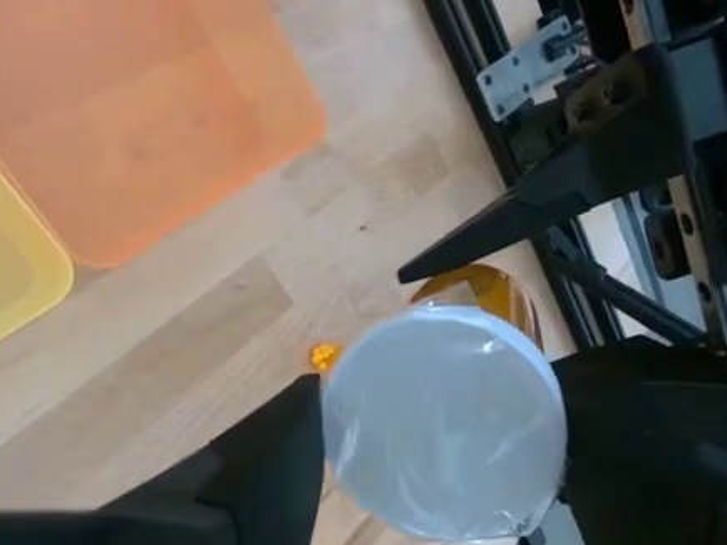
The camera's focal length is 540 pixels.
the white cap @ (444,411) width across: 4.2cm
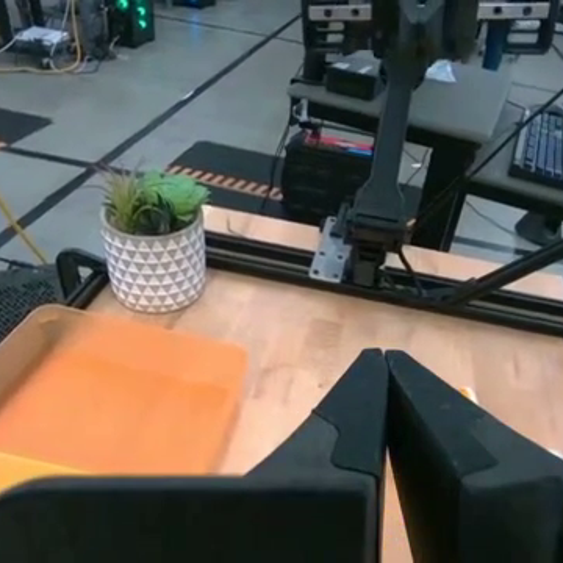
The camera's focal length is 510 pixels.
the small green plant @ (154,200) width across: 12.0cm
